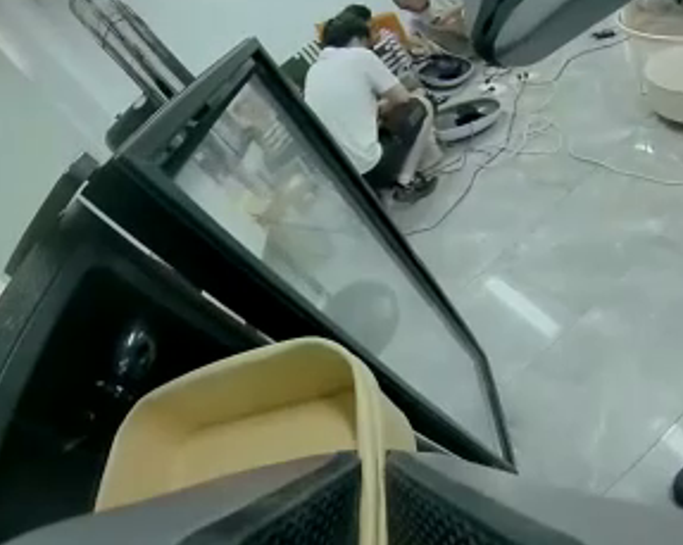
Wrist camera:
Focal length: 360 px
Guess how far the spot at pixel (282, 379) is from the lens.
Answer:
15.8 centimeters
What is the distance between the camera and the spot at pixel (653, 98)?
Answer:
110.6 centimeters
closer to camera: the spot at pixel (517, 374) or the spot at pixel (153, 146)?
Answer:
the spot at pixel (153, 146)
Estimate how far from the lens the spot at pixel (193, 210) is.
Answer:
23.6 centimeters
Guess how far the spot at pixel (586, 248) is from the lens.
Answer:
108.4 centimeters
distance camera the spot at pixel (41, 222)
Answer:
19.6 centimeters
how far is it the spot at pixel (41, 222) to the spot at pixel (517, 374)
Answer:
112.5 centimeters
